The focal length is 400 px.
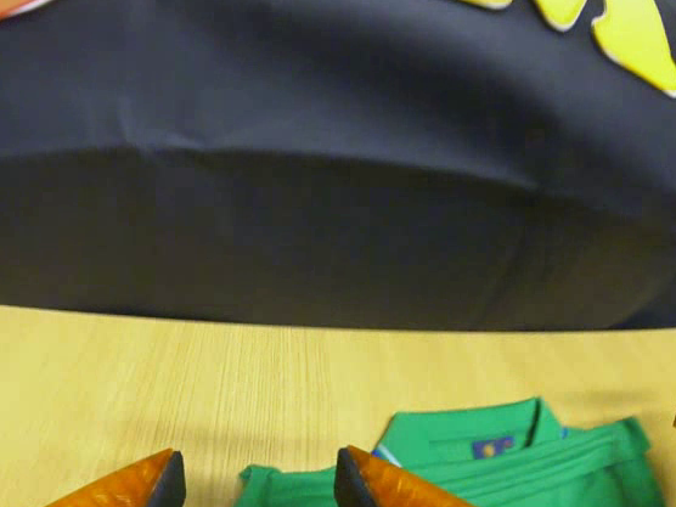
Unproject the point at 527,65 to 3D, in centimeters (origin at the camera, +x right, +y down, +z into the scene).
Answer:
(14.3, -15.9, 22.9)

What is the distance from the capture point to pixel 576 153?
0.881 feet

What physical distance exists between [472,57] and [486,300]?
9.93 inches

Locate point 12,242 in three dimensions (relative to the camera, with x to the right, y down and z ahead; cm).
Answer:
(-28.3, -2.3, 25.6)

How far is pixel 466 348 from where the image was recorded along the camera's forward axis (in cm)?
36.4

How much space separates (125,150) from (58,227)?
10.2 cm

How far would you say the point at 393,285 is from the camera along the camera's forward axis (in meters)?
0.340

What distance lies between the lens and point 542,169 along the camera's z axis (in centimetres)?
27.8

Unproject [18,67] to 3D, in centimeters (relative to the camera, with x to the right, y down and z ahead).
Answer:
(-21.5, -16.9, 17.9)

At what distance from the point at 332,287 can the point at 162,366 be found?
0.534 ft

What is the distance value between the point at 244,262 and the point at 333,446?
0.576 feet

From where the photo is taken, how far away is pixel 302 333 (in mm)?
348

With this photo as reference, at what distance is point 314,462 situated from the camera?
22.3 centimetres

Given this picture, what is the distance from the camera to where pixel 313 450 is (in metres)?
0.232

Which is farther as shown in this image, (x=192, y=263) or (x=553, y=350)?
(x=553, y=350)

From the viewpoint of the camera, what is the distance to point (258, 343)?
32.6cm

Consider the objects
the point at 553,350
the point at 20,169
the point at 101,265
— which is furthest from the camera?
the point at 553,350

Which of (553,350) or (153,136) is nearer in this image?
(153,136)

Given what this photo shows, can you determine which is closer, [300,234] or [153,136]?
[153,136]

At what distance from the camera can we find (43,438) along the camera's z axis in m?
0.183

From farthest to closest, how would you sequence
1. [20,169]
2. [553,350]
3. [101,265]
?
[553,350], [101,265], [20,169]

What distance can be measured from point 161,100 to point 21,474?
303mm

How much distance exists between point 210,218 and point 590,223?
33.7 cm
